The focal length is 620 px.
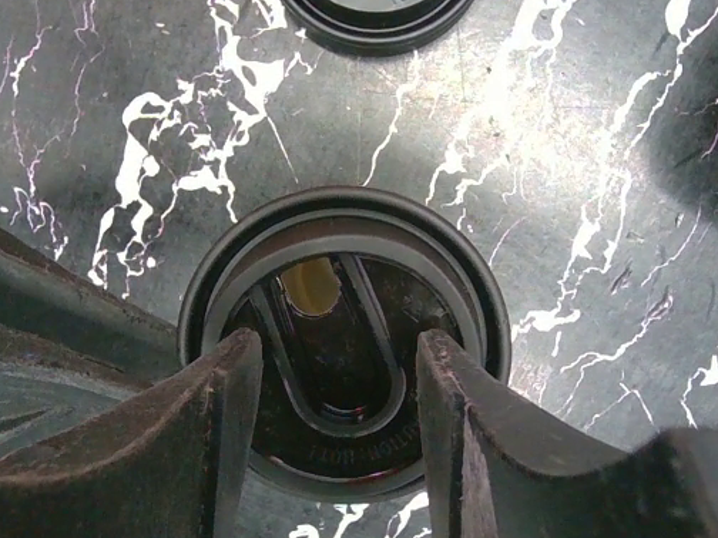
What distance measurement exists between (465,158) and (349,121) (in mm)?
51

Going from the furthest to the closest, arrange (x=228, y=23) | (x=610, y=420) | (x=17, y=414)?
(x=610, y=420) → (x=228, y=23) → (x=17, y=414)

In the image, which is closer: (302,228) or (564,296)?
(302,228)

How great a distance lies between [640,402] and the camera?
0.28 meters

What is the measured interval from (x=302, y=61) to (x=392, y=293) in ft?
0.47

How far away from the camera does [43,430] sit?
0.14 m

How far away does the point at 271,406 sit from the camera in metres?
0.16

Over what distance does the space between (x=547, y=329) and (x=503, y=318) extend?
12.6 cm

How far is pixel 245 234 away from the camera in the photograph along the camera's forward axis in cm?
15.8

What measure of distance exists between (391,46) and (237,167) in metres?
0.09

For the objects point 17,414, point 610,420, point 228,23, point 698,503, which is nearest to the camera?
point 698,503

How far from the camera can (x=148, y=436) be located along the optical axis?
0.08 metres

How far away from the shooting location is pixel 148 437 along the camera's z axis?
8.1 cm

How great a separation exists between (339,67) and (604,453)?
216mm

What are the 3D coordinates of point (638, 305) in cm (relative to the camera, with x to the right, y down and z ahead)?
(12.3, 1.6, 26.8)

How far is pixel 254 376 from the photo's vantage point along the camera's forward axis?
5.61 inches

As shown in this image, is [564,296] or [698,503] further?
[564,296]

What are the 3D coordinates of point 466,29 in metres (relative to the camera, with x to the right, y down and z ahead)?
(0.044, -0.098, 0.251)

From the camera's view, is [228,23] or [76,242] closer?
[228,23]

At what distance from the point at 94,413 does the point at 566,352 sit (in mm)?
201

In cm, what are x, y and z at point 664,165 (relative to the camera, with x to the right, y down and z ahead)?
(12.8, -4.3, 25.5)

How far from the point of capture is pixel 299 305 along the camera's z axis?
6.20 inches

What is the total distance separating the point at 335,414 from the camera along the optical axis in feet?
0.54
